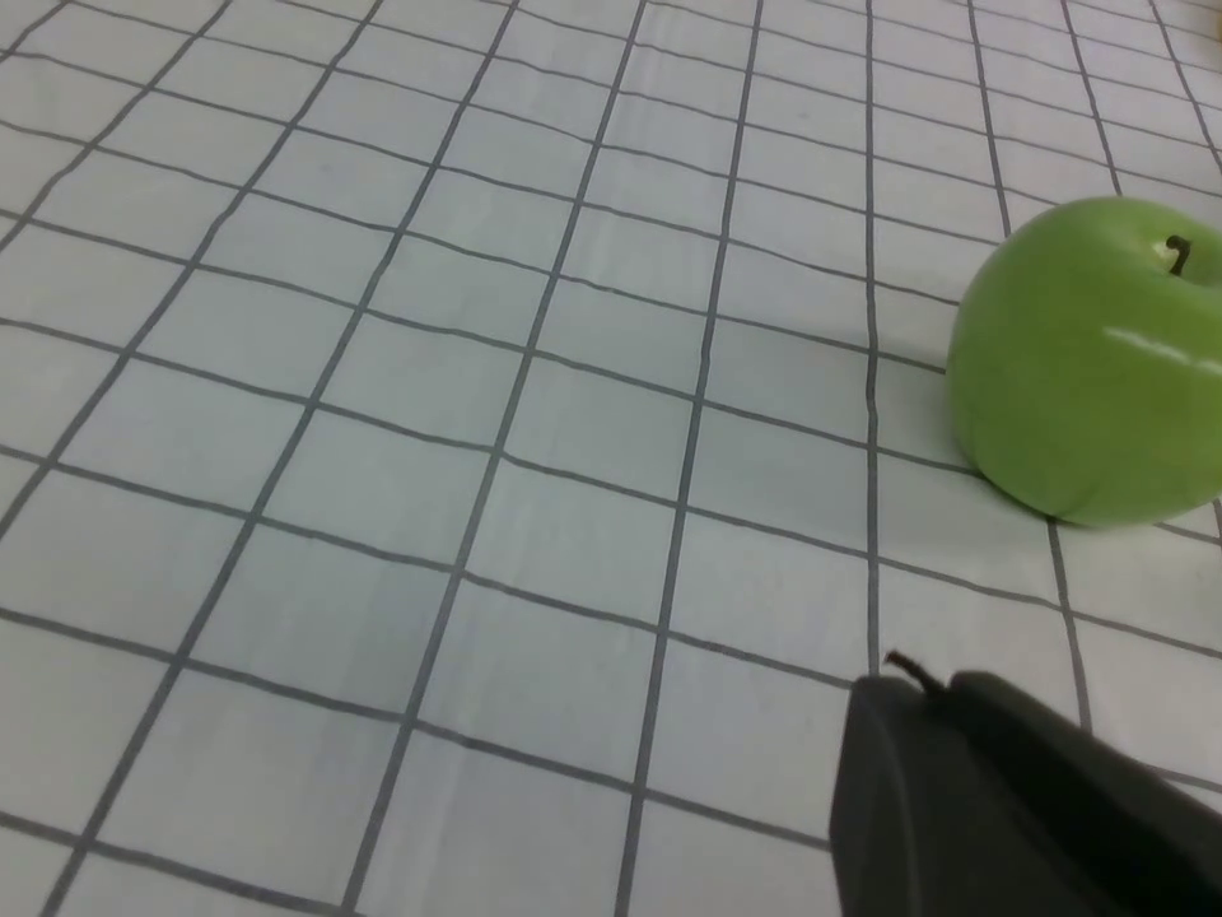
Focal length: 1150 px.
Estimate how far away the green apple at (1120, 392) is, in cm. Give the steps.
True size ≈ 8.0 cm
Edges: (1120, 198), (1120, 524)
Size in the image = 524 − 198 = 326 px
Depth = focal length × true size / size in the image = 1150 × 8.0 / 326 = 28.2 cm
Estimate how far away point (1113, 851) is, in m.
0.086
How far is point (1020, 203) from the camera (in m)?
0.410
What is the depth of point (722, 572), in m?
0.266
